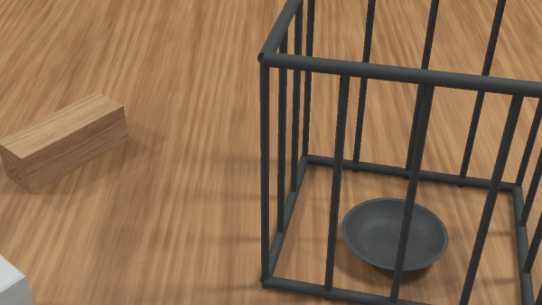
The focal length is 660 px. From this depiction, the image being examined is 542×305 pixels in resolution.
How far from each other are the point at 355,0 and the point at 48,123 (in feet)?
1.531

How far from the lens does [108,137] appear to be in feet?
1.981

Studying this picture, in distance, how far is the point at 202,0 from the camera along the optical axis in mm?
884

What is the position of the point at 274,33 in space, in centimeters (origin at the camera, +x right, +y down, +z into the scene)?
(0.2, -6.9, 38.6)

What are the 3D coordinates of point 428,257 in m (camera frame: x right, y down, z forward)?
(0.116, 0.077, 0.491)

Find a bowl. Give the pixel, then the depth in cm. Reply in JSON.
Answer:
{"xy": [382, 233], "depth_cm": 51.7}

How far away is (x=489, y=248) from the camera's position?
0.511 metres

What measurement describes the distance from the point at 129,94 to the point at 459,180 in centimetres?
34.2

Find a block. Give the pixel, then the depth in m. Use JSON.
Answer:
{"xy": [62, 141], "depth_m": 0.564}

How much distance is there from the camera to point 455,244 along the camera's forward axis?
0.514 m

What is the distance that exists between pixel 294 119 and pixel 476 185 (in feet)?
0.568

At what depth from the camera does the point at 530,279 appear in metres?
0.473

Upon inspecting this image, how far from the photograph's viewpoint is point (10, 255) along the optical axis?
1.647ft

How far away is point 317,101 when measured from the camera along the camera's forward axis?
2.232 feet

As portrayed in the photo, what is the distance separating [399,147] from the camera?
2.025 ft
